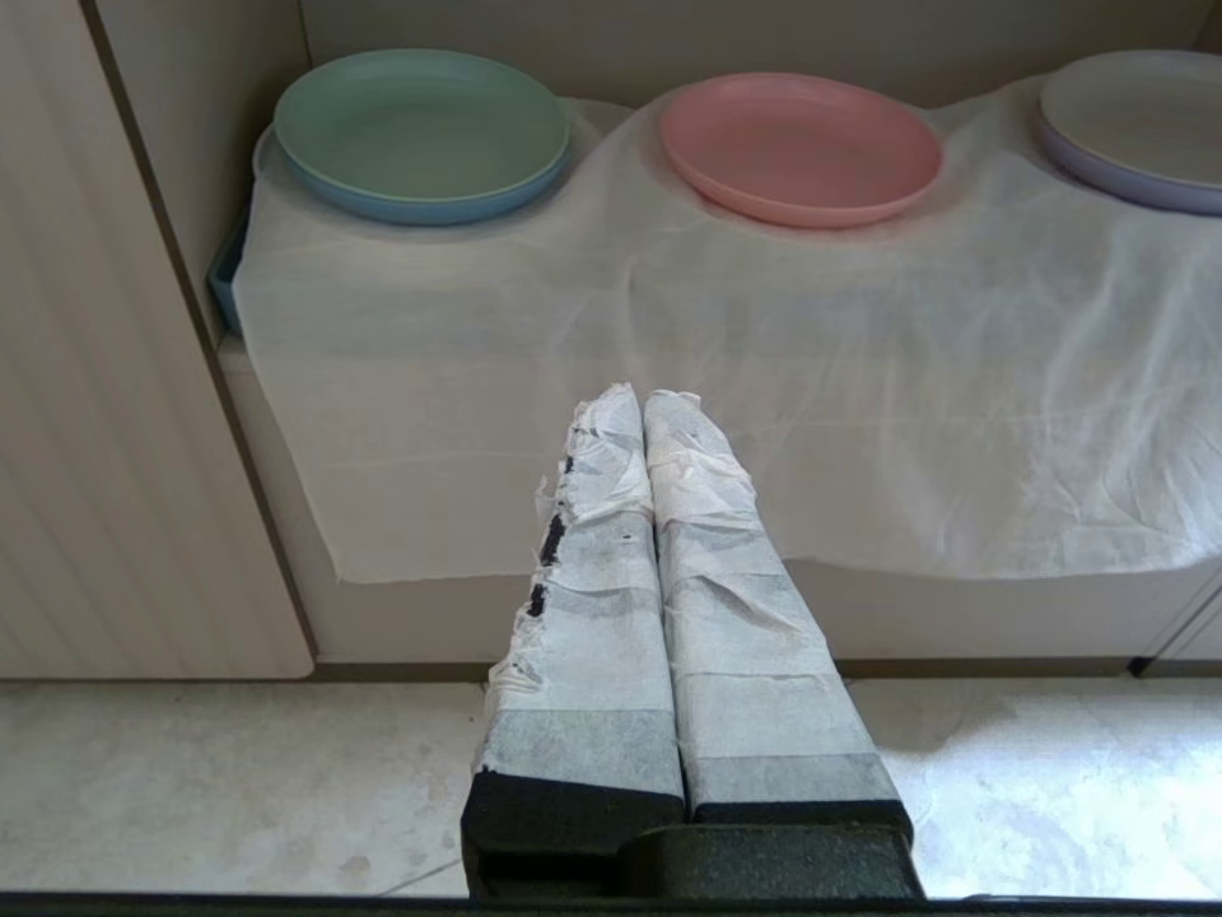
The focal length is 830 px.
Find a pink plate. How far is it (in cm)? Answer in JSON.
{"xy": [800, 148], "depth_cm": 60.8}
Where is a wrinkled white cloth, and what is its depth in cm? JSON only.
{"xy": [1020, 377], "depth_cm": 54.1}
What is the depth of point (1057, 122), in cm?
58.4
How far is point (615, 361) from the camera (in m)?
0.53
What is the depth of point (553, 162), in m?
0.54
